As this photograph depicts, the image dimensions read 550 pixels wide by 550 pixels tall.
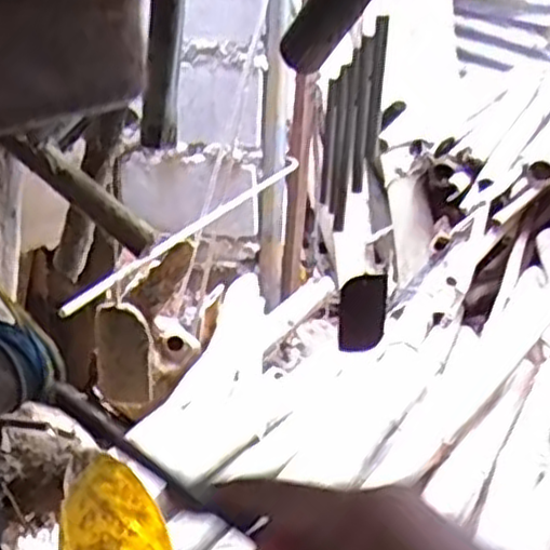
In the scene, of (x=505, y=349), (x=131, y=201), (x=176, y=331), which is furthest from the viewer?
(x=131, y=201)

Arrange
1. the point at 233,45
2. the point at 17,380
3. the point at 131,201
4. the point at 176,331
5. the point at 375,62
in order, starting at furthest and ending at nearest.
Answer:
1. the point at 131,201
2. the point at 233,45
3. the point at 176,331
4. the point at 375,62
5. the point at 17,380

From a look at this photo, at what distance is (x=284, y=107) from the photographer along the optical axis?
79.94 inches

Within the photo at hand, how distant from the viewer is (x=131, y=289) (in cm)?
131.9

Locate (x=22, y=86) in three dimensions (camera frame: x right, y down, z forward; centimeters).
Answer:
(-4.7, -3.5, 14.9)

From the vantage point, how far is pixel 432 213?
218.7 centimetres

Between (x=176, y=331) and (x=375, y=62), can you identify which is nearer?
(x=375, y=62)

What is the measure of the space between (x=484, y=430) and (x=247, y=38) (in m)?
1.159

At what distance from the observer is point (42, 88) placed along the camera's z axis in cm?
15.2

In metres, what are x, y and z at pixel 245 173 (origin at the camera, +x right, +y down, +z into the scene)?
(-0.074, -0.248, 2.005)

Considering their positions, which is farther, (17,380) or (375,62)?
(375,62)

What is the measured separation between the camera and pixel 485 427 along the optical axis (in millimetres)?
1159

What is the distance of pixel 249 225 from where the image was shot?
204.2 cm

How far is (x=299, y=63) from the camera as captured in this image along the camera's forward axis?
63.2 centimetres

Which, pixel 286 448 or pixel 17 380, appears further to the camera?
pixel 286 448

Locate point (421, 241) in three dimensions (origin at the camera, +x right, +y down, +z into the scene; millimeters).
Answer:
(385, -85, 2166)

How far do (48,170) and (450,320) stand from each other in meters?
1.329

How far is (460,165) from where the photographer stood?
205.7 cm

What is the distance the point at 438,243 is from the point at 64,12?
6.549ft

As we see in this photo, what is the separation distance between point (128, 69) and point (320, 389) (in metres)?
1.366

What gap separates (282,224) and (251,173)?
188 millimetres

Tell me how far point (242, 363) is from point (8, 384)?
1325 mm

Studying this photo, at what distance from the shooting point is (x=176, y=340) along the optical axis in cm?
133.9
